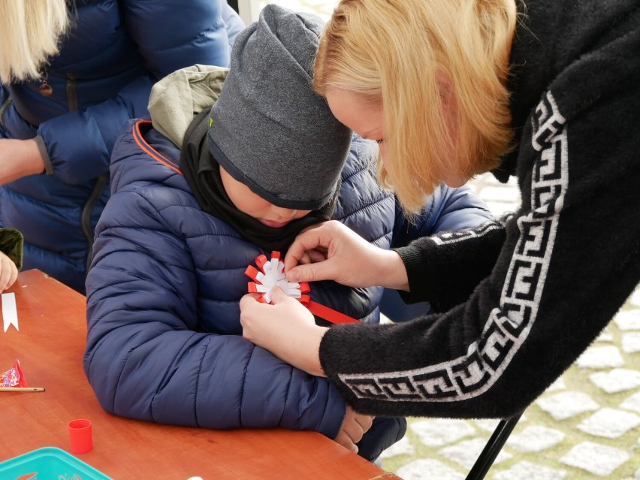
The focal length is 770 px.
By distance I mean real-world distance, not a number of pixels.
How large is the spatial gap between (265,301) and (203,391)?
250 millimetres

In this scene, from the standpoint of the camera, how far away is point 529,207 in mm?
1009

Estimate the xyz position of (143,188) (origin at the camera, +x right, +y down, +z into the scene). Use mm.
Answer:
(-332, -96, 1445)

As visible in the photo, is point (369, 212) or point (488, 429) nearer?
point (369, 212)

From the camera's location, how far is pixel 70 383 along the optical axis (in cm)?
138

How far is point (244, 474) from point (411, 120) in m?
0.56

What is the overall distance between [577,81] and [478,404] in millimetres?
456

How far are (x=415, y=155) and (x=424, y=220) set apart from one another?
0.69 m

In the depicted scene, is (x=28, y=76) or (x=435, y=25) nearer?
(x=435, y=25)

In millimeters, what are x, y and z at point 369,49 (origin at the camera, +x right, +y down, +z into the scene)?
(71, -271, 1096)

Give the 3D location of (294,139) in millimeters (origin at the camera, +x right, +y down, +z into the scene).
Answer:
(-46, -179, 1375)

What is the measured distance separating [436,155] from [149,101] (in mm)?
702

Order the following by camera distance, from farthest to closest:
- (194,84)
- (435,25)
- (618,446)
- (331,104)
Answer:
(618,446)
(194,84)
(331,104)
(435,25)

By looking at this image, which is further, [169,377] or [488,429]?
[488,429]

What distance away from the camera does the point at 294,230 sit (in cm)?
151

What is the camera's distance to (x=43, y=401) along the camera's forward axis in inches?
51.8

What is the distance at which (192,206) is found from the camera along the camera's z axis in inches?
57.3

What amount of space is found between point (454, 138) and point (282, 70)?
38 centimetres

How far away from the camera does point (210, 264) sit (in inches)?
57.1

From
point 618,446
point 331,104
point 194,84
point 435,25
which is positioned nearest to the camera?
point 435,25

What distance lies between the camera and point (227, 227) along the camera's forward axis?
57.8 inches

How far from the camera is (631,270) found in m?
0.97

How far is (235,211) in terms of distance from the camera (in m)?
1.44
